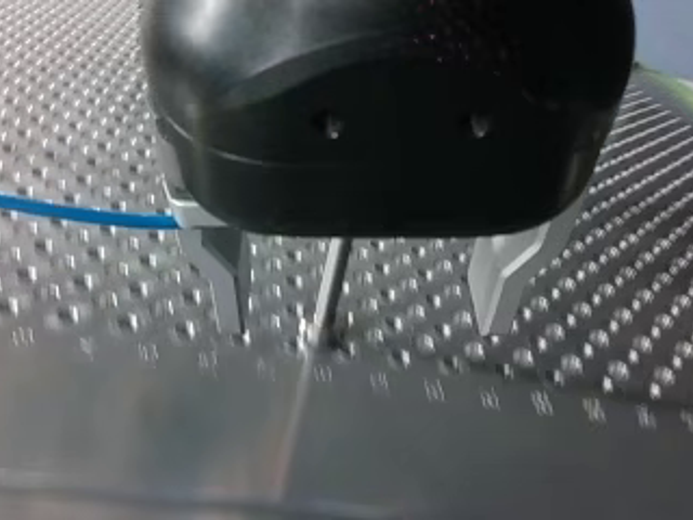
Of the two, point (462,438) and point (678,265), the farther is point (678,265).
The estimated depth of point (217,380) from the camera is 21.4 cm.
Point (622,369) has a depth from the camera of 27.0 cm.
